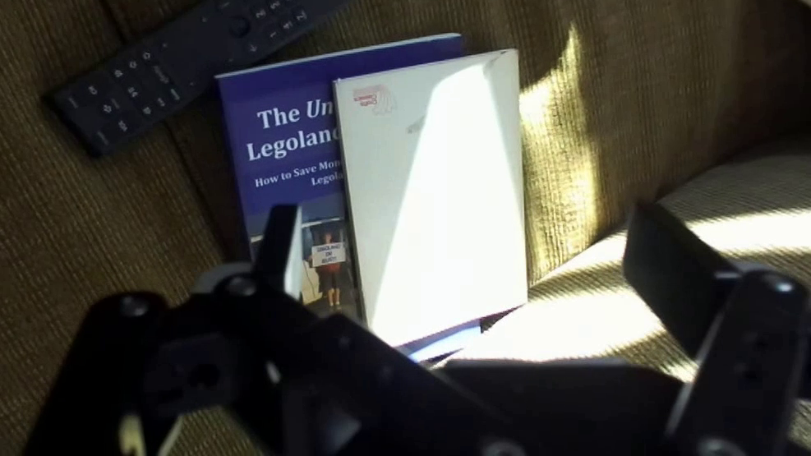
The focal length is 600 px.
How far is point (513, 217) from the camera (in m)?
0.42
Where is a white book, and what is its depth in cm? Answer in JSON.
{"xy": [427, 116], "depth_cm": 38.0}
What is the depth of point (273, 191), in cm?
36.7
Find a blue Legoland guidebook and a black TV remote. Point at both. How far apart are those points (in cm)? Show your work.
Blue Legoland guidebook: pixel (278, 99), depth ≈ 35.0 cm
Black TV remote: pixel (260, 13), depth ≈ 33.7 cm
Difference across the image ≈ 4.8 cm
Depth difference = 35.0 − 33.7 = 1.3 cm
Straight-line distance = √(difference across the image² + depth difference²) = √(4.8² + 1.3²) = 5.0 cm
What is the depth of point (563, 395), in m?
0.09
